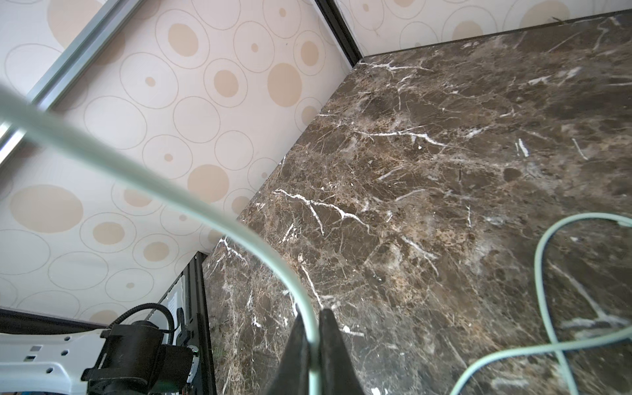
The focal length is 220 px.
The depth of the point at (x=203, y=228) is 25.6 inches.
The image puts the point at (x=316, y=353) at a depth of 2.9 inches.
Measured in 3D, the distance from the point at (x=203, y=228) to the point at (x=281, y=361) is 26.3 inches.
The camera is separated from the point at (x=477, y=356) by 7.5 inches.
